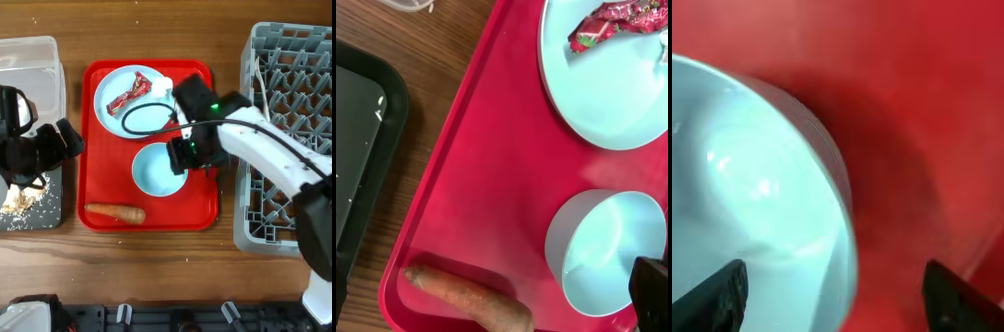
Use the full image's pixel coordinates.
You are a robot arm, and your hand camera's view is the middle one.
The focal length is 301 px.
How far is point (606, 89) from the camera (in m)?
0.273
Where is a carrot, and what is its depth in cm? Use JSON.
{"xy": [468, 295], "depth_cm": 24.0}
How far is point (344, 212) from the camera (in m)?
0.211
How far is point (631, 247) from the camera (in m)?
0.305
